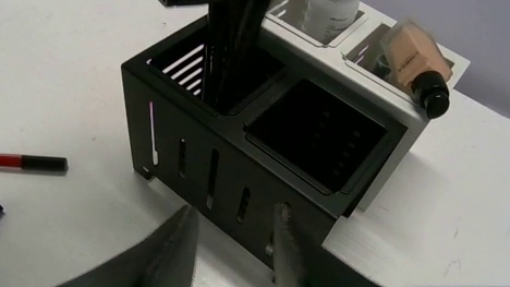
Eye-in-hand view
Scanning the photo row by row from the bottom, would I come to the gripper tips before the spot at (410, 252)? No
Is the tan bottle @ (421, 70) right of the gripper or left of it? Right
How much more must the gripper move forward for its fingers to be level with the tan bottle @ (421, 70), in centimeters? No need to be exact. 18 centimeters
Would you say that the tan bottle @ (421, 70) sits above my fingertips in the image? Yes
